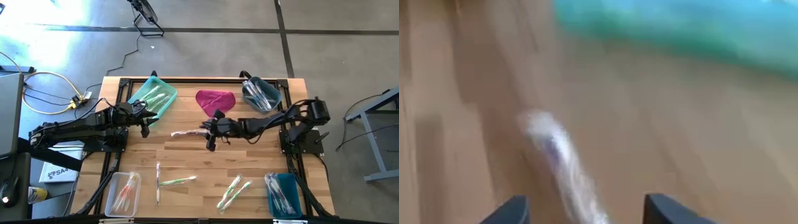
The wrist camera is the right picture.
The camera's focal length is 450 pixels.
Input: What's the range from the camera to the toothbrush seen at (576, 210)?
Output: 262 mm
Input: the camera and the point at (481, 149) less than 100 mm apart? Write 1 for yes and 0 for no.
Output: 0
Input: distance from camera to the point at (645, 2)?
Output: 344 mm
